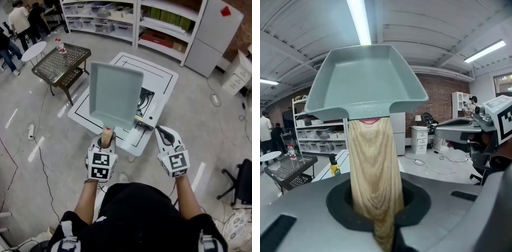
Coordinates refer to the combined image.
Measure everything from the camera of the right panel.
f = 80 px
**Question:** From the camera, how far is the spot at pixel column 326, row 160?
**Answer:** 1889 mm from the camera.

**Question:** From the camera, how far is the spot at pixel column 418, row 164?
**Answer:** 1870 mm from the camera.

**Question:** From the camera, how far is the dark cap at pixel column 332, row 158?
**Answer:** 358 mm from the camera.

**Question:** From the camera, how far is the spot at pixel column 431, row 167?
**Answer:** 1691 mm from the camera.

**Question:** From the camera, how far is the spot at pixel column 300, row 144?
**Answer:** 1959 mm from the camera.

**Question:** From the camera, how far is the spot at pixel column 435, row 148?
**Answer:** 2642 mm from the camera.

